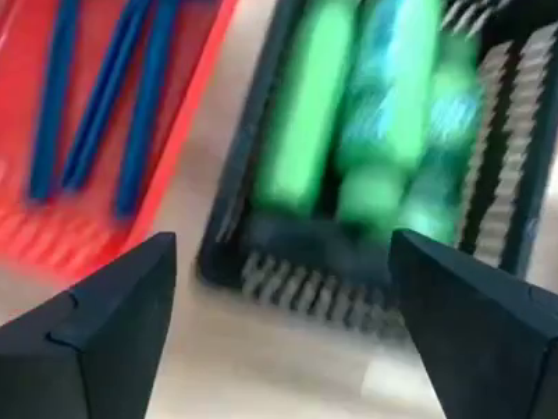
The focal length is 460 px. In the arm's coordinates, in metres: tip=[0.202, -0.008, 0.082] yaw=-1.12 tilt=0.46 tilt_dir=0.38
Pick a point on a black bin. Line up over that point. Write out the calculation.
Black bin: at (304, 269)
Spot straight below the gripper: (267, 241)
Gap right in the picture ≈ 0.016 m
Gap up in the picture ≈ -0.012 m
Picture right, in the arm's axes = (cos(yaw), sin(yaw)) = (cos(-1.12), sin(-1.12)) = (0.436, -0.900)
Picture up, in the arm's axes = (-sin(yaw), cos(yaw)) = (0.900, 0.436)
Move = gap right × picture right + gap up × picture up = 0.016 × (0.436, -0.900) + (-0.012) × (0.900, 0.436) = (-0.004, -0.020) m
New position = tip + move = (0.202, -0.008) + (-0.004, -0.020) = (0.198, -0.028) m
Distance to move = √((-0.004)² + (-0.020)²) = 0.02040 m
Lined up before moving (within 0.02 m)? 0.02040 ≥ 0.02, so no
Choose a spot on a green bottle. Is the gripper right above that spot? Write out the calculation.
Green bottle: at (306, 98)
Spot straight below the gripper: (267, 241)
Gap right in the picture ≈ 0.014 m
Gap up in the picture ≈ 0.056 m
Picture right, in the arm's axes = (cos(yaw), sin(yaw)) = (cos(-1.12), sin(-1.12)) = (0.436, -0.900)
Picture up, in the arm's axes = (-sin(yaw), cos(yaw)) = (0.900, 0.436)
Move = gap right × picture right + gap up × picture up = 0.014 × (0.436, -0.900) + 0.056 × (0.900, 0.436) = (0.057, 0.012) m
New position = tip + move = (0.202, -0.008) + (0.057, 0.012) = (0.259, 0.004) m
Distance to move = √(0.057² + 0.012²) = 0.058 m
Lined up (within 0.02 m)? 0.058 ≥ 0.02, so no
